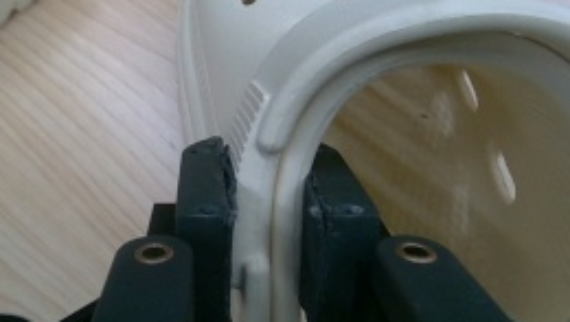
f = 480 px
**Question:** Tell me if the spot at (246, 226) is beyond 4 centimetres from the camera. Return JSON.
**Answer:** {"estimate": true}

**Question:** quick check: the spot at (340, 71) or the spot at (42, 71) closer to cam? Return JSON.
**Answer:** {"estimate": "spot at (340, 71)"}

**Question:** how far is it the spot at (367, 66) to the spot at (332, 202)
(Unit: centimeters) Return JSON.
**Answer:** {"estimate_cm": 2.7}

